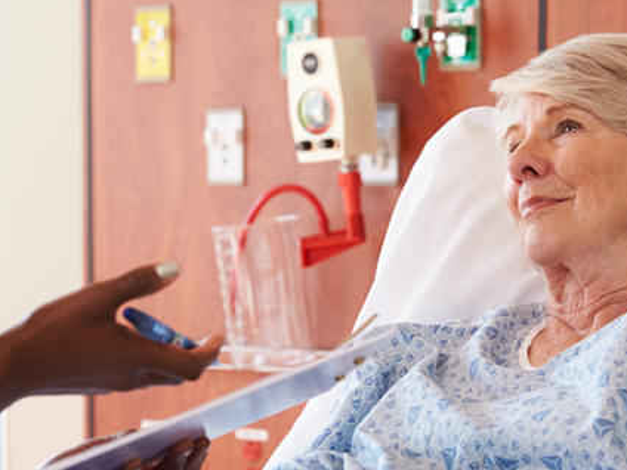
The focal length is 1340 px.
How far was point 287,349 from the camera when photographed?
9.37ft

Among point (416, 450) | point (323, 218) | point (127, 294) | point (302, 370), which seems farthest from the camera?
point (323, 218)

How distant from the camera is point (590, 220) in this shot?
1.89m

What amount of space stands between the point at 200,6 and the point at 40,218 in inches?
33.6

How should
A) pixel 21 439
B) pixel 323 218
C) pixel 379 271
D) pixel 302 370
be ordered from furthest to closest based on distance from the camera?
pixel 21 439 → pixel 323 218 → pixel 379 271 → pixel 302 370

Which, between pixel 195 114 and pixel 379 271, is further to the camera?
pixel 195 114

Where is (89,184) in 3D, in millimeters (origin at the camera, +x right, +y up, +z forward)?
(-525, 120, 3112)

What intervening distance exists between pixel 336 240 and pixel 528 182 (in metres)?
0.89

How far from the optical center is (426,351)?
2.03 metres

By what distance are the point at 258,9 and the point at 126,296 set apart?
2.00 metres

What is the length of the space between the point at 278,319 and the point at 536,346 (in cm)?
100

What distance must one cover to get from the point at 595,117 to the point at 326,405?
0.61m

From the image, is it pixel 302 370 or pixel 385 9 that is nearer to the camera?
pixel 302 370

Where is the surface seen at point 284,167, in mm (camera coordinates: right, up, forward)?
(-63, 147, 2920)

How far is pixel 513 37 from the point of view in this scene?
2702 millimetres

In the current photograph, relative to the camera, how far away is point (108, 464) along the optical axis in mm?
1185

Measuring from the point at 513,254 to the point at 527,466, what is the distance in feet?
1.70

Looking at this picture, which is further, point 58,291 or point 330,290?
point 58,291

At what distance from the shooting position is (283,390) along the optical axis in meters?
1.23

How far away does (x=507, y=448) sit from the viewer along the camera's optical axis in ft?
5.66

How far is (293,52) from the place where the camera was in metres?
2.72

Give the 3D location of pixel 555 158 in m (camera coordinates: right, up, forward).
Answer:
(0.34, 0.11, 1.92)

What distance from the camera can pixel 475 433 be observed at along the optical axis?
1755 mm
